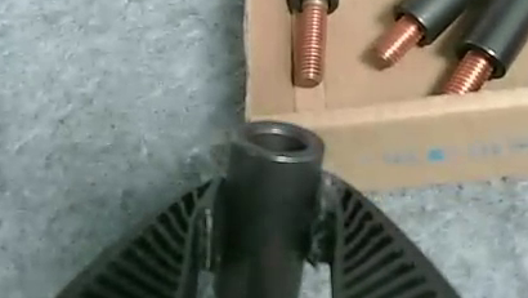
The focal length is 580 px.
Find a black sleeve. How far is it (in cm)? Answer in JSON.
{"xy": [268, 217], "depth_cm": 11.4}
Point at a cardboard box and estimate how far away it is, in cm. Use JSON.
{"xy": [475, 134], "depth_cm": 14.1}
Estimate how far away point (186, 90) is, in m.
0.211
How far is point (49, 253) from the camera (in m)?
0.192
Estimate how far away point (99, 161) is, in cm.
20.5
